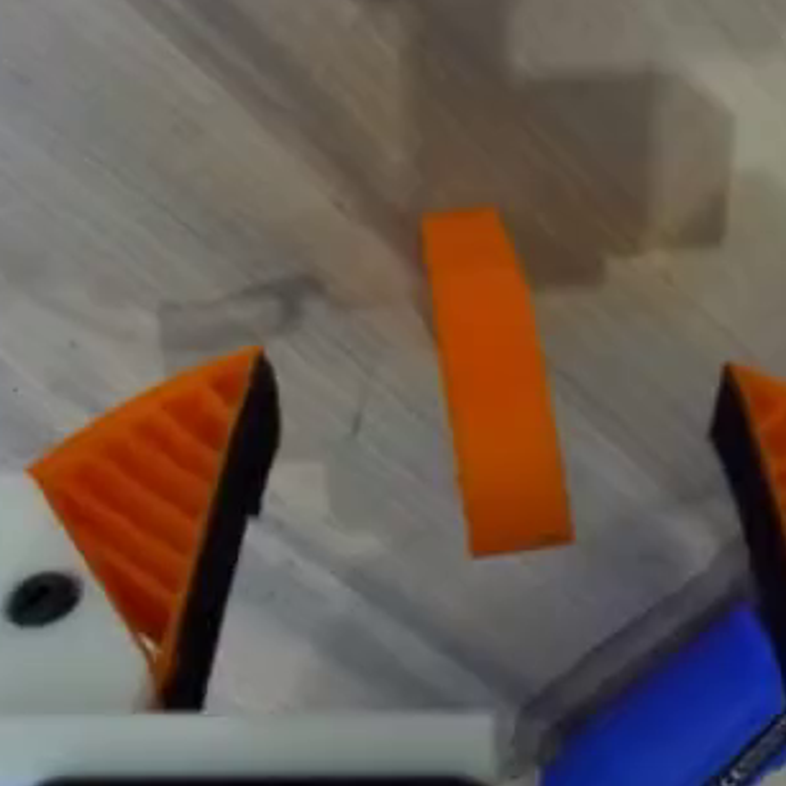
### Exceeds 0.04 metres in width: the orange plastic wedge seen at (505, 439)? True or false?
false

